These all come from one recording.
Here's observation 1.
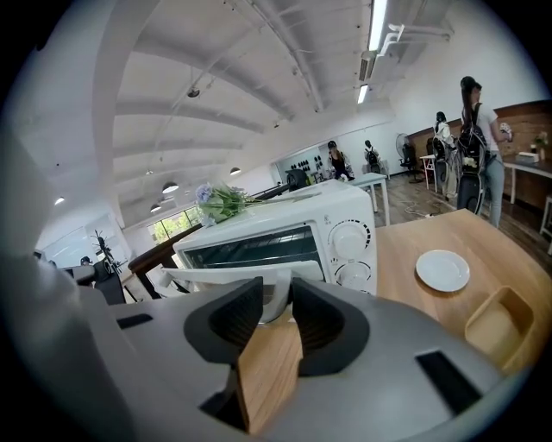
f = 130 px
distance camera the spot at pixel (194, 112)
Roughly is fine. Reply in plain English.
The camera depth at the spot at pixel (194, 112) is 266 centimeters.

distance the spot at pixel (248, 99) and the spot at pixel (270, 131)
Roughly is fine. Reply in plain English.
The estimated distance from the spot at pixel (270, 131) to the spot at pixel (248, 99) is 291 centimeters.

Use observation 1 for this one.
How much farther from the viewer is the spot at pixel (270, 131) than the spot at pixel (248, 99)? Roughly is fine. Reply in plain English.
The offset in depth of the spot at pixel (270, 131) relative to the spot at pixel (248, 99) is 275 centimeters.

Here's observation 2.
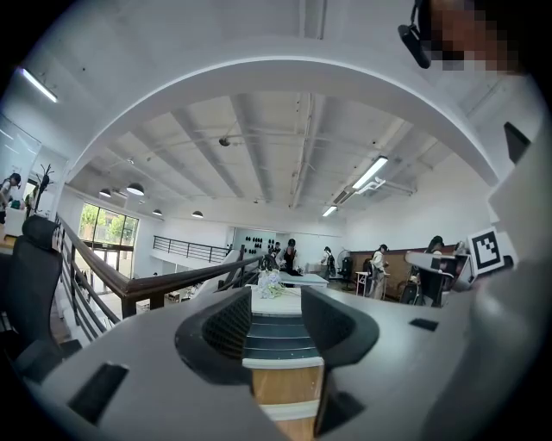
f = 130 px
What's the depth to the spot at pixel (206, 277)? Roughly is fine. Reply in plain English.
The camera's distance to the spot at pixel (206, 277) comes out to 90 centimeters.

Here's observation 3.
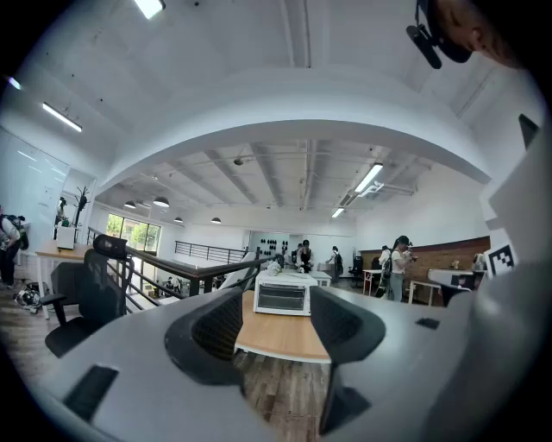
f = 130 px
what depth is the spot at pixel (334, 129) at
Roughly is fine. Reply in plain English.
The camera is separated from the spot at pixel (334, 129) by 89 centimeters.

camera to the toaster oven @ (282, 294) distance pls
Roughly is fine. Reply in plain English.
In this image, the depth of the toaster oven @ (282, 294) is roughly 84 centimeters.

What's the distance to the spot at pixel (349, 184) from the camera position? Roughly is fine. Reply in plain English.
The estimated depth of the spot at pixel (349, 184) from the camera is 391 centimeters.

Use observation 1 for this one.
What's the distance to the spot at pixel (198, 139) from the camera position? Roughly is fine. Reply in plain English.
The depth of the spot at pixel (198, 139) is 413 centimeters.

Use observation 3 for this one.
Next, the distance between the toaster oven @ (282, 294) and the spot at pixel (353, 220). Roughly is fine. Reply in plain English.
A string stretched from the toaster oven @ (282, 294) to the spot at pixel (353, 220) would measure 632 centimeters.

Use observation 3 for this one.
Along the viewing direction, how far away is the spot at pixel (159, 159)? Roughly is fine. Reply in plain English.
From where the picture was taken, the spot at pixel (159, 159) is about 129 centimeters away.

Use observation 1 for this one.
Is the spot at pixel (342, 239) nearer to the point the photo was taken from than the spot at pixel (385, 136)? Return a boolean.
true

